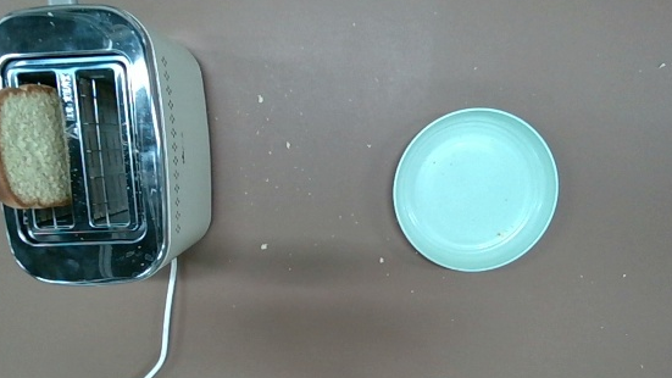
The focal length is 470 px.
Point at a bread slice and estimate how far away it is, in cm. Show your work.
Position in the image: (22, 139)
Edge pixels: (15, 88), (30, 208)
Size in pixels = sqrt((30 - 15)**2 + (208 - 88)**2) = 121 px
Physical size ~ 9.9 cm
Distance from the camera = focal length * physical size / size in pixels = 470 * 9.9 / 121 = 38.5 cm
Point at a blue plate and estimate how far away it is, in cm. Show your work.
Position in the image: (475, 194)
Edge pixels: (394, 190), (557, 190)
Size in pixels = 557 - 394 = 163 px
Physical size ~ 19.6 cm
Distance from the camera = focal length * physical size / size in pixels = 470 * 19.6 / 163 = 56.5 cm
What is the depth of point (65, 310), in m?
0.626
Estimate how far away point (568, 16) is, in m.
0.555
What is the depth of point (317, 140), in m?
0.584
